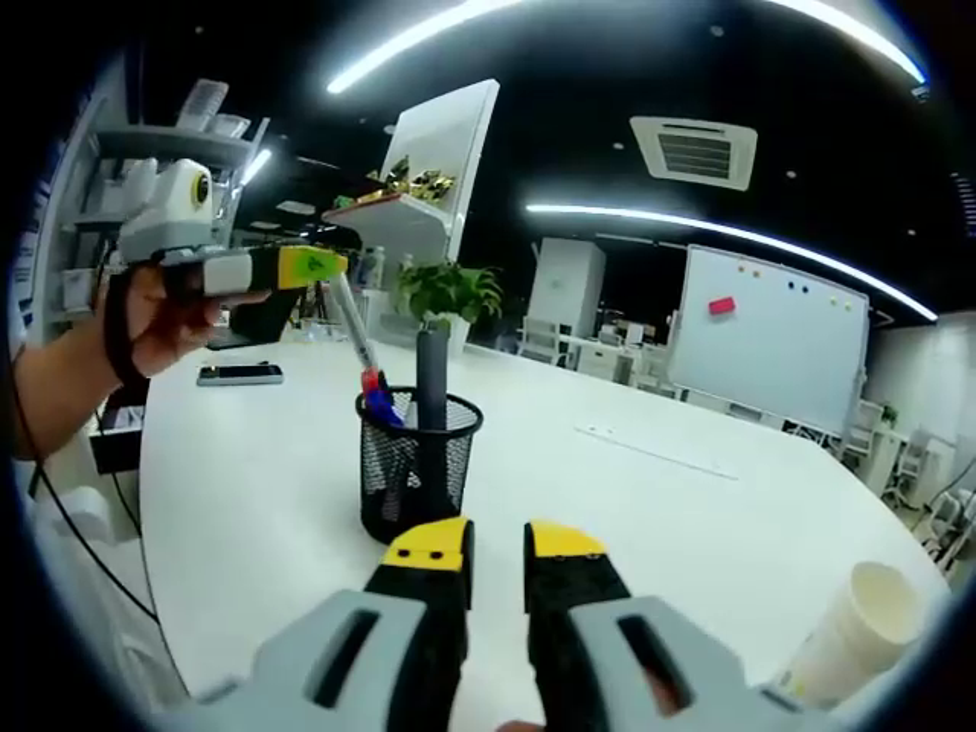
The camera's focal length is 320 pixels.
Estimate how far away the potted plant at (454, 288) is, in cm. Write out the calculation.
True span ≈ 24.3 cm
Edge pixels: (421, 320), (477, 268)
Span in pixels = √((477 - 421)² + (320 - 268)²) = 76 px
Depth = focal length · true span / span in pixels = 320 · 24.3 / 76 = 102.3 cm
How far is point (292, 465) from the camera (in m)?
0.254
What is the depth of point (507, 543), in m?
0.226
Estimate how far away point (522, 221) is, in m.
5.244
